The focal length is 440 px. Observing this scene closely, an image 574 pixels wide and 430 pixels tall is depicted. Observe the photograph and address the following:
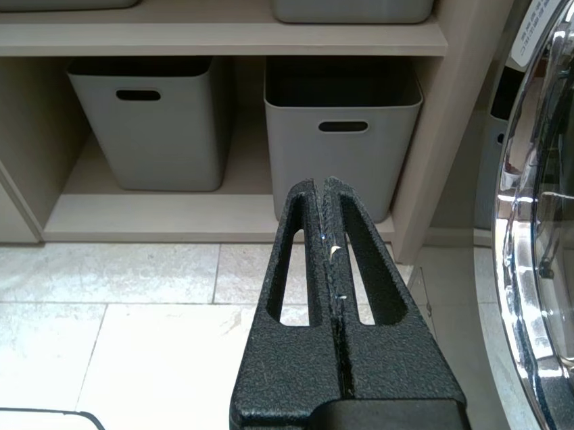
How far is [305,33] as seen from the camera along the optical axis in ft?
2.068

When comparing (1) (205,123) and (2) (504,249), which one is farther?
(1) (205,123)

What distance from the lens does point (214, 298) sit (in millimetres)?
852

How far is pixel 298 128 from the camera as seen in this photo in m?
0.717

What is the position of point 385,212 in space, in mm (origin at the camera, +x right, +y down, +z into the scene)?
(197, -7, 901)

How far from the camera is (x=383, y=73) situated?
34.38 inches

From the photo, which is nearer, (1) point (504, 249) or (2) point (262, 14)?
(1) point (504, 249)

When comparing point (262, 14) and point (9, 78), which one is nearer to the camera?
point (262, 14)

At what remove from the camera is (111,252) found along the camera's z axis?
914 millimetres

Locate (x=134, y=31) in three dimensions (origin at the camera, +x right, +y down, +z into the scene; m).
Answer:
(-0.220, -0.266, 0.633)

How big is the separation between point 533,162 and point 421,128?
323 mm

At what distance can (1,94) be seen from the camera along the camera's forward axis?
0.748 m

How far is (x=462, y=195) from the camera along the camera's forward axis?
55.3cm

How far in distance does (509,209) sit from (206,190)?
65.7cm

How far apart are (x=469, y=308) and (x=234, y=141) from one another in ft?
2.349

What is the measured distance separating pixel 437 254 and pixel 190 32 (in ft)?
1.565

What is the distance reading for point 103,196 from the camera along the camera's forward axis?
0.964m

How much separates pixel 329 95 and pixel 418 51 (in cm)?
28.3

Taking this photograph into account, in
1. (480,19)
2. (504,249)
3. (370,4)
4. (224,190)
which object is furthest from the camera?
(224,190)

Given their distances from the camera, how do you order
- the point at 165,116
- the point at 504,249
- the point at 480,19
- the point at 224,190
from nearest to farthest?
1. the point at 504,249
2. the point at 480,19
3. the point at 165,116
4. the point at 224,190

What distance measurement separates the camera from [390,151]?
2.510 ft

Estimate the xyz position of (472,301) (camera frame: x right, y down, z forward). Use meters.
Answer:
(0.210, 0.097, 0.505)

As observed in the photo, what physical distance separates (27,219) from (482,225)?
2.647 feet
